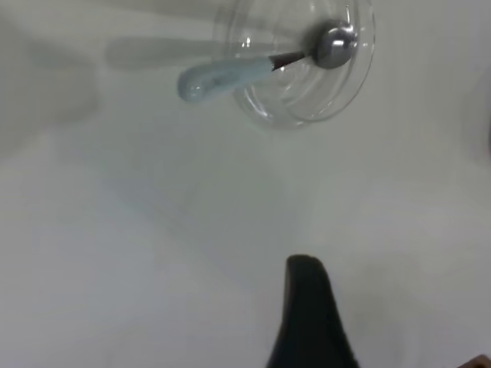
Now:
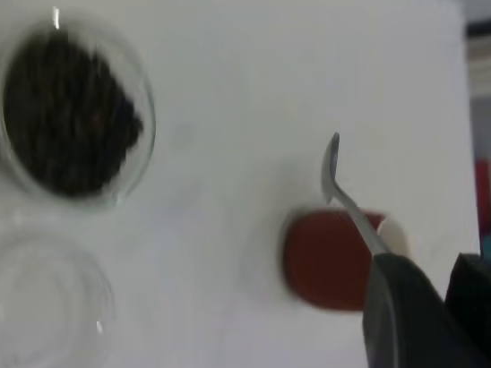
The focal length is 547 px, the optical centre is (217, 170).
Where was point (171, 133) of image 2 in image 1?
out of view
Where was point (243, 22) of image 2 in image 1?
out of view
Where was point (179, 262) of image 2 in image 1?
[415, 73]
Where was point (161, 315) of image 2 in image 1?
[383, 120]
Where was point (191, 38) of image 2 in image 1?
out of view
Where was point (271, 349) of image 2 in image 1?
[456, 198]
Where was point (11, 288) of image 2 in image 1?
[280, 31]
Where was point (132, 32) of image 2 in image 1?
out of view
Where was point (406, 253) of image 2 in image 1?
out of view
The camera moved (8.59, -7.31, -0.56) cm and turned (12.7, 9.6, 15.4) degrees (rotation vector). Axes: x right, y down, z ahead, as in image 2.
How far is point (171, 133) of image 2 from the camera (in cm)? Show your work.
Match in image 1: out of view, so can't triangulate
Depth by eye ≈ 40.0 cm
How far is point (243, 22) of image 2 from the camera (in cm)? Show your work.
Match in image 1: out of view, so can't triangulate
Depth by eye ≈ 46.7 cm
